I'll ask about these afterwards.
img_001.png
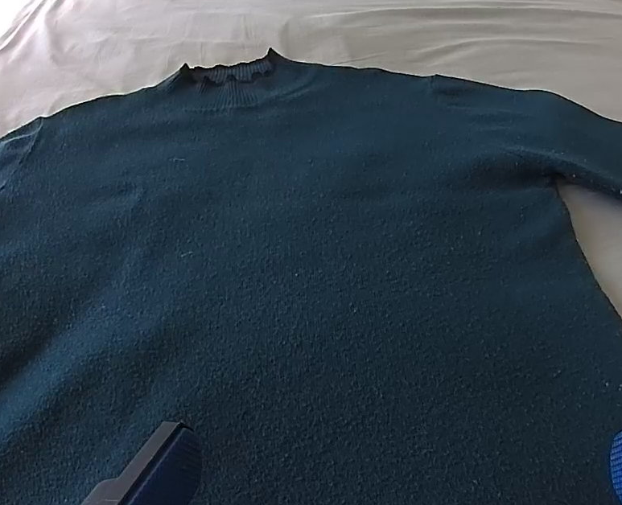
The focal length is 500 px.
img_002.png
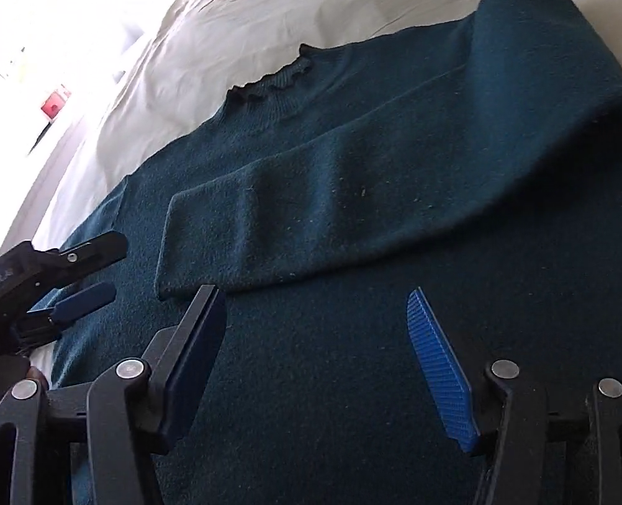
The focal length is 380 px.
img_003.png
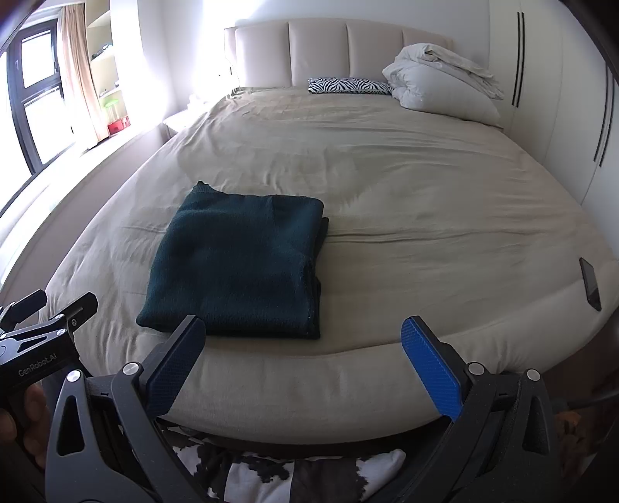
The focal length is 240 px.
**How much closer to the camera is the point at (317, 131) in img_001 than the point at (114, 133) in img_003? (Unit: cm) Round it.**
122 cm

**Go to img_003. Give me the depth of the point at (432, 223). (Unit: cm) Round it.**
40 cm

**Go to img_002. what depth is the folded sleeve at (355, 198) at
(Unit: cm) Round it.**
20 cm

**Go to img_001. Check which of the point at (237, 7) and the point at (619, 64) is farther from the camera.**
the point at (237, 7)

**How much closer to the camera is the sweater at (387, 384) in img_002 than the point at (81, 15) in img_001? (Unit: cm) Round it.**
58 cm

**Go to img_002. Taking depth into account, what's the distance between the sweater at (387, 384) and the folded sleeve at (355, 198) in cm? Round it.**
10 cm

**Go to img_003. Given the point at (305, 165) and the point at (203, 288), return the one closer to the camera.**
the point at (203, 288)

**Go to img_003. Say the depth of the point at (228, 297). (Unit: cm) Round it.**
27 cm

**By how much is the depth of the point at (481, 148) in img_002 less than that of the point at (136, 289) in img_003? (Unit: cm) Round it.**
14 cm

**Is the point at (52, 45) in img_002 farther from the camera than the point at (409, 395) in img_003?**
yep

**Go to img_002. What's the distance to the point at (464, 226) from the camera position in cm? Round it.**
17 cm

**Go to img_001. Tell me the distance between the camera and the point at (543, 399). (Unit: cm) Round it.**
21 cm

